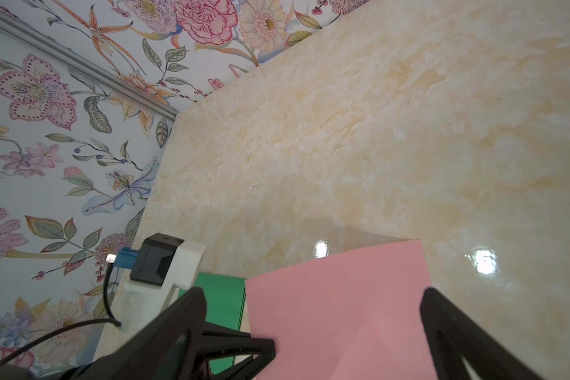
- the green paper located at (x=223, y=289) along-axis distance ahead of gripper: 20 cm
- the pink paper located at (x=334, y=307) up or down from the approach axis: down
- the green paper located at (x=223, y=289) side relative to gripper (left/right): left
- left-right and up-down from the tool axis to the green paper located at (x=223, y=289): 16 cm to the left, 24 cm down
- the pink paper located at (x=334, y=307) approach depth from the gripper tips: 7 cm
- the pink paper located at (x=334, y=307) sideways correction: 2 cm to the right
